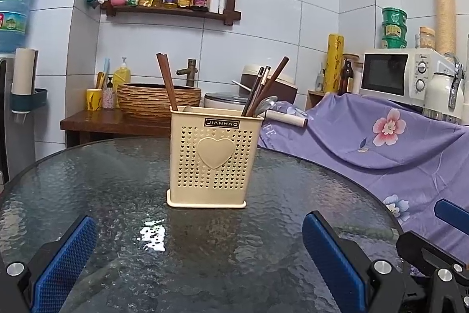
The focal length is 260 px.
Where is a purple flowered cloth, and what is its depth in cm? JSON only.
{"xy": [413, 160], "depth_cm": 63.9}
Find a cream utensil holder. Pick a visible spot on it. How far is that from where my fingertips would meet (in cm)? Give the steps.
Where the fingertips would meet: at (199, 207), depth ≈ 13.1 cm
Cream utensil holder: at (213, 143), depth ≈ 38.5 cm
Forward = object depth − fingertip depth = 38.5 − 13.1 = 25.4 cm
Right of the fingertips ≈ 2.0 cm
Down from the fingertips ≈ -3.0 cm
Total distance = √(forward² + right² + down²) = √(25.4² + 2.0² + (-3.0)²) = 25.7 cm
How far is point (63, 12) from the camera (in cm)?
88.4
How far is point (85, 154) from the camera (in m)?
0.608
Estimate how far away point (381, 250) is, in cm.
30.0
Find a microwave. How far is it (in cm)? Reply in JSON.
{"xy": [394, 75], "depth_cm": 87.8}
